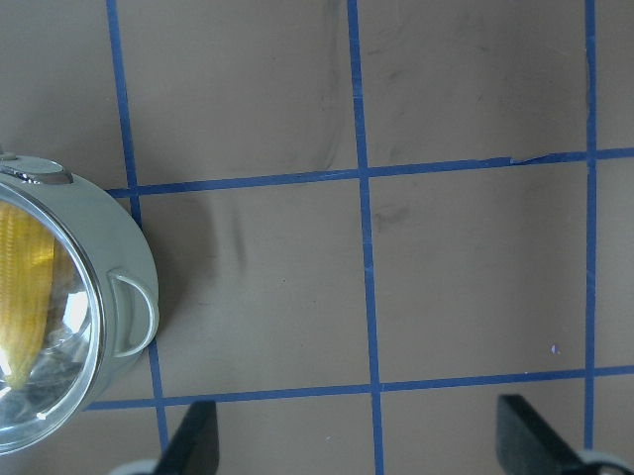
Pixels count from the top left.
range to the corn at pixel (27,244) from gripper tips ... 36 centimetres
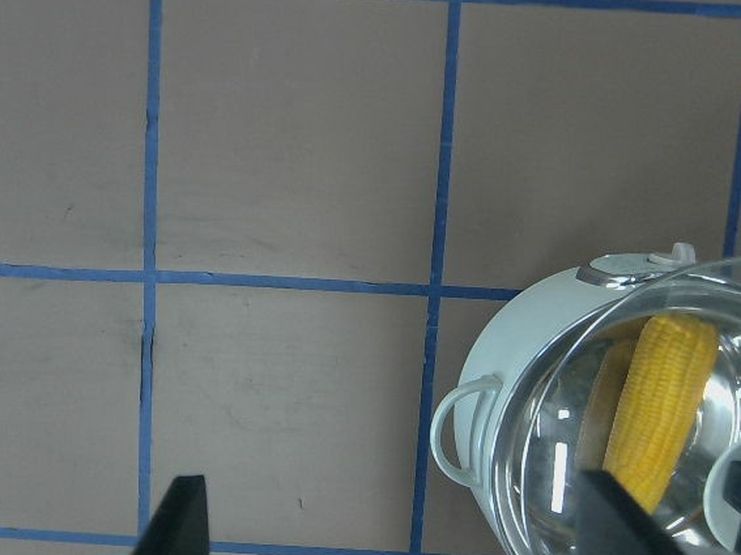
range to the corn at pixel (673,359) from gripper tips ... 34 centimetres
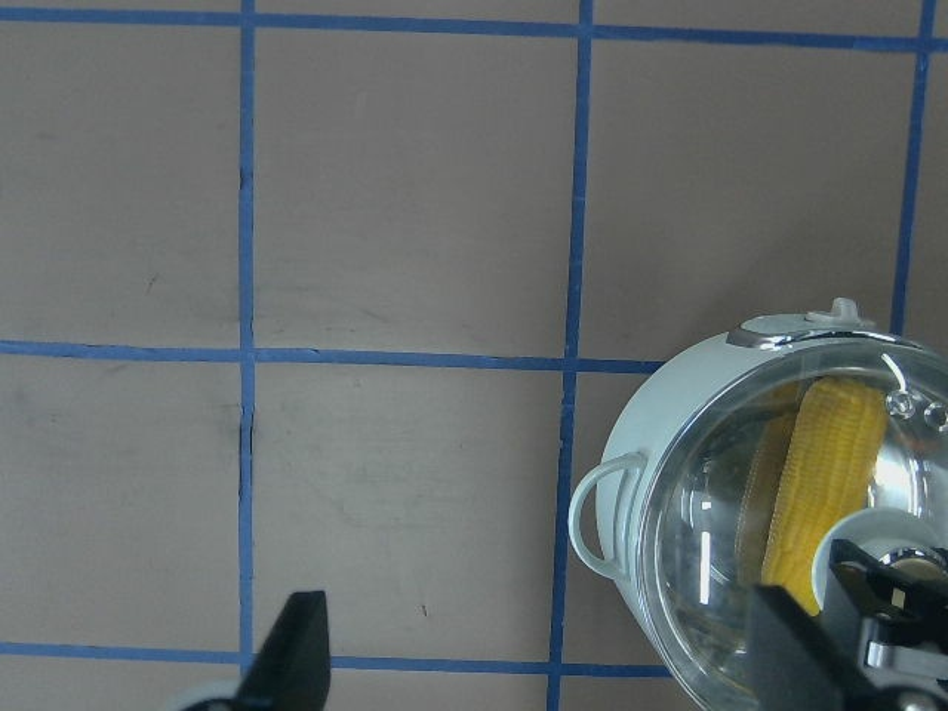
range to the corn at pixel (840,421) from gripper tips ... 34 centimetres
